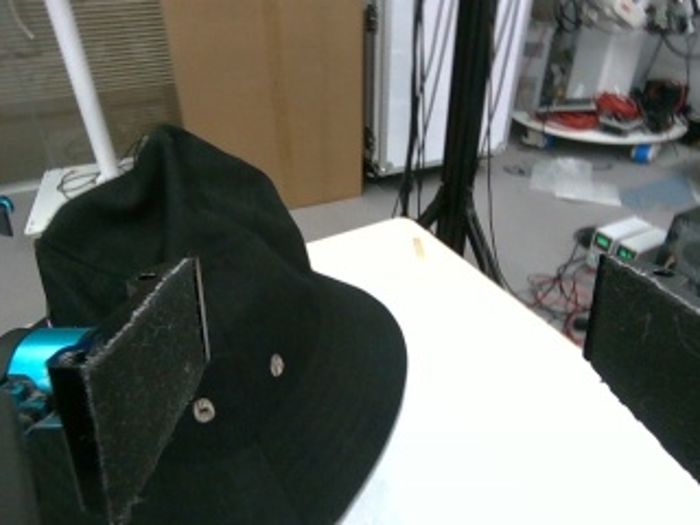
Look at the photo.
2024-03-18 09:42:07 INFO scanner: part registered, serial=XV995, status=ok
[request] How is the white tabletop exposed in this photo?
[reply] Very bright, nearly washed out
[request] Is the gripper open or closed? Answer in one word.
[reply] Open
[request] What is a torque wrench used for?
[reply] A torque wrench is used to tighten bolts or nuts to a set torque.
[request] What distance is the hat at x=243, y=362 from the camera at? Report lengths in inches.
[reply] About 8.4 inches.
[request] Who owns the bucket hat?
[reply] The photo can't show who owns the hat.
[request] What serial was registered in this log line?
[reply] The registered serial was XV995.
